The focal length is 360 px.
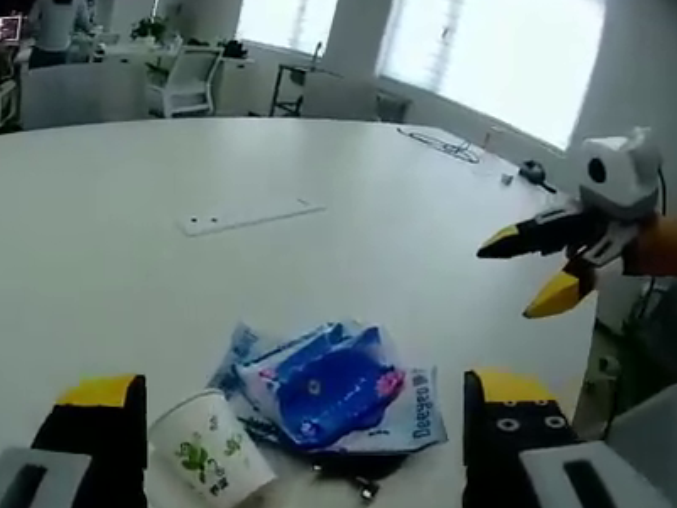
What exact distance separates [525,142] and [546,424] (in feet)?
8.457

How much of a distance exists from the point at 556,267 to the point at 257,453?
2.680ft

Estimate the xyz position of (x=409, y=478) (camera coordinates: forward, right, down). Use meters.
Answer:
(0.276, 0.069, 0.207)

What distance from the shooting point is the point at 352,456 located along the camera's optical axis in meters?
0.274

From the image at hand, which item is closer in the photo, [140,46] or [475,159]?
[475,159]

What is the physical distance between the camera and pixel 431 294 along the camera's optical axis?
21.10 inches

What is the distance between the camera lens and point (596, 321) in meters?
2.080

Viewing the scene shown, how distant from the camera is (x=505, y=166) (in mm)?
1709

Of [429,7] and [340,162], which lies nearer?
[340,162]

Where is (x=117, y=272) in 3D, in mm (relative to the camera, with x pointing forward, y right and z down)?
(380, -273, 29)

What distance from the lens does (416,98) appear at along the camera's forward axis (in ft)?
8.679

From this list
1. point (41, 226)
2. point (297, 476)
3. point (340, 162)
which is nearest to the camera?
point (297, 476)

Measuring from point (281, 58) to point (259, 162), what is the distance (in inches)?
130.80

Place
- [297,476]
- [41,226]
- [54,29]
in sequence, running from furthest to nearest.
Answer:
[54,29] > [41,226] > [297,476]

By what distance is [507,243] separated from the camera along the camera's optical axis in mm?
311

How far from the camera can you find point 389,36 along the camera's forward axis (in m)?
2.609

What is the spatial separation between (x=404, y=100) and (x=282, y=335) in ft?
8.891

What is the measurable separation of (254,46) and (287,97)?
1.116 m

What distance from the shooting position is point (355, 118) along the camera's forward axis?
1832mm

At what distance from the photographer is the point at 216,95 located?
3.049 meters

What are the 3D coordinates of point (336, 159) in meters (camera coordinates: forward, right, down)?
(0.968, -0.003, -0.263)

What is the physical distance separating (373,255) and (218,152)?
1.545 ft

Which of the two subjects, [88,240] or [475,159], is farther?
[475,159]
